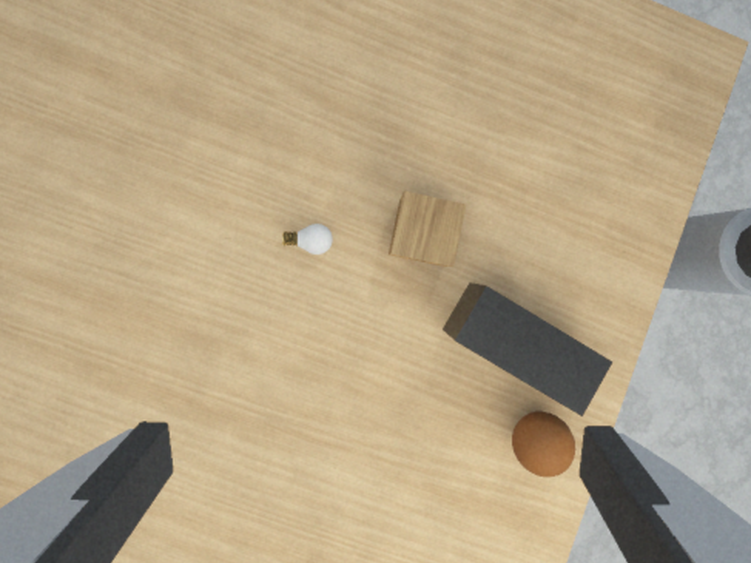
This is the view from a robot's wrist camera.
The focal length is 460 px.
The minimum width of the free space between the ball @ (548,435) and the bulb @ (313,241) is 242 millimeters.
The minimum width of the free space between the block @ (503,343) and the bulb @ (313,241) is 135 millimeters.
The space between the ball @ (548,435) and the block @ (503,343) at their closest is 13 millimeters.
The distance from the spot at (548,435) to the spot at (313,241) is 271 millimeters.
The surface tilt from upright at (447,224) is 90 degrees.
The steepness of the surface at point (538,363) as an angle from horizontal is 0 degrees.
